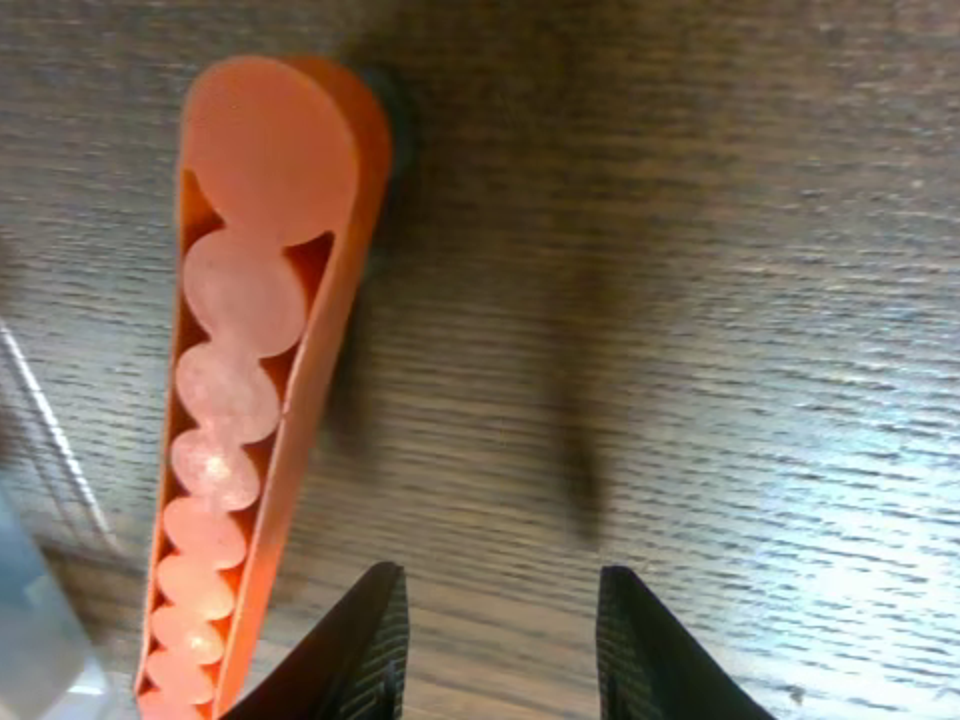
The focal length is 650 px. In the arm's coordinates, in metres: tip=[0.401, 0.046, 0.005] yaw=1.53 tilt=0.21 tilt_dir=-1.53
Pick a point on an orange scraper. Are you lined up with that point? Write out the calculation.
Orange scraper: at (285, 169)
Going straight down, the gripper lands at: (510, 534)
Error right in the picture: about -0.019 m
Error up in the picture: about 0.061 m
Picture right, in the arm's axes = (cos(yaw), sin(yaw)) = (cos(1.53), sin(1.53)) = (0.041, 0.999)
Picture up, in the arm's axes = (-sin(yaw), cos(yaw)) = (-0.999, 0.041)
Move = error right * picture right + error up * picture up = -0.019 * (0.041, 0.999) + 0.061 * (-0.999, 0.041) = (-0.062, -0.016) m
Goal = tip + move = (0.401, 0.046) + (-0.062, -0.016) = (0.339, 0.030) m
Distance to move = sqrt((-0.062)^2 + (-0.016)^2) = 0.064 m
Lined up (within 0.02 m)? 0.064 >= 0.02, so no
